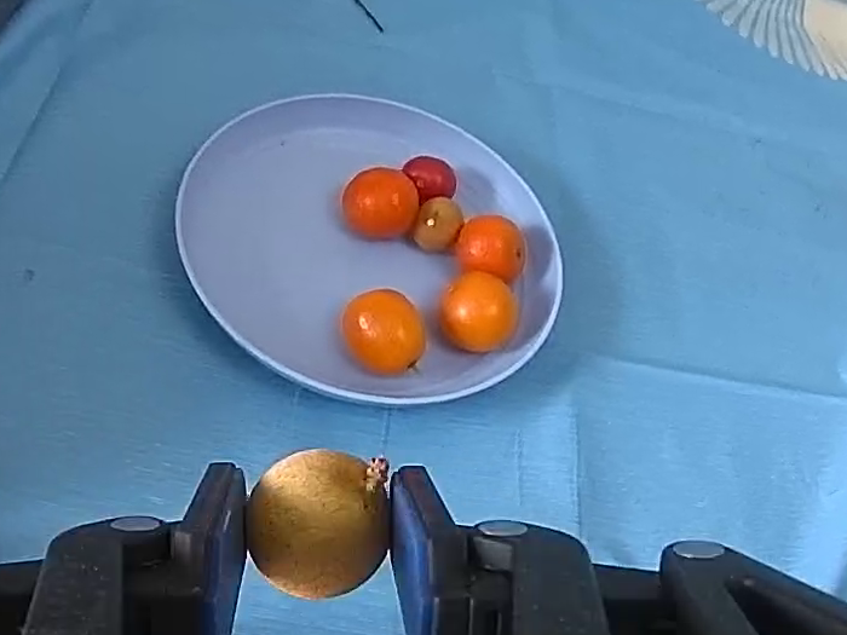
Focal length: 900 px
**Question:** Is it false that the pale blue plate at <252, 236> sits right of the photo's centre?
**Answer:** yes

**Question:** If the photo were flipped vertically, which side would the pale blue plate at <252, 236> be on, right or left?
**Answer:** left

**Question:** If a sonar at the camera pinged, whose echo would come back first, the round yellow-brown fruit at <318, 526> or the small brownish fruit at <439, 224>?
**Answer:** the round yellow-brown fruit

